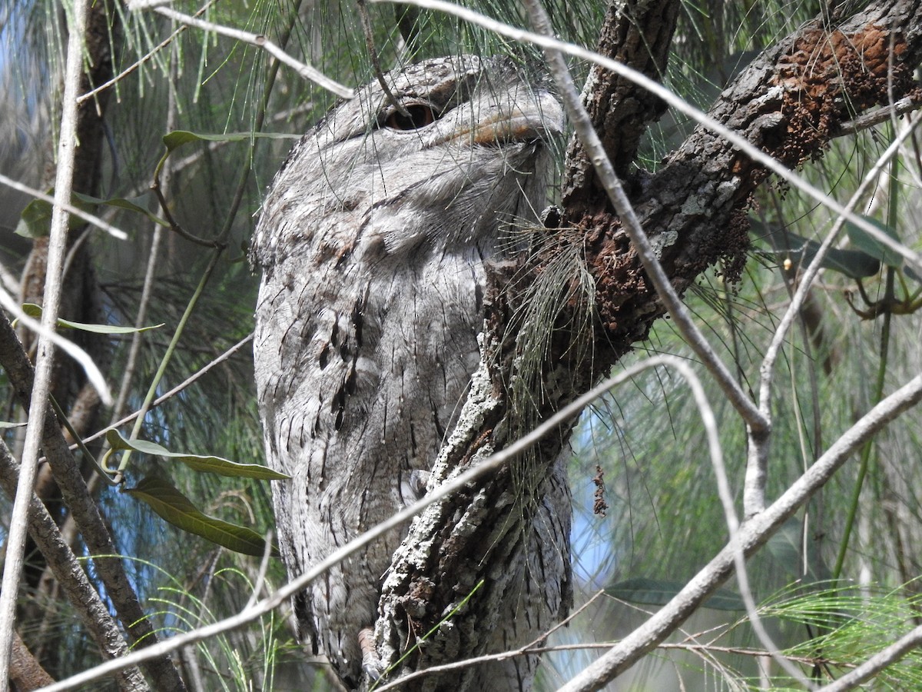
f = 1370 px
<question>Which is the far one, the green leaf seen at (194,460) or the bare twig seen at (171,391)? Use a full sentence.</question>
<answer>Between the green leaf seen at (194,460) and the bare twig seen at (171,391), the object deeper in the scene is the bare twig.</answer>
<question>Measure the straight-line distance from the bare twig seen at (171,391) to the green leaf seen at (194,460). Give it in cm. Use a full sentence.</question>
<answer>In the real scene, the bare twig seen at (171,391) and the green leaf seen at (194,460) are separated by 10 centimeters, point to point.</answer>
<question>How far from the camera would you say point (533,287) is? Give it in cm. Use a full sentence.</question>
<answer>Point (533,287) sits 45 centimeters from the camera.</answer>
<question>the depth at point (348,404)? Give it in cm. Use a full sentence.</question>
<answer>As far as I can tell, point (348,404) is 56 centimeters from the camera.</answer>
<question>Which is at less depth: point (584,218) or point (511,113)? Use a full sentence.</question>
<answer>Comparing point (584,218) with point (511,113), the nearer to the camera is point (584,218).</answer>
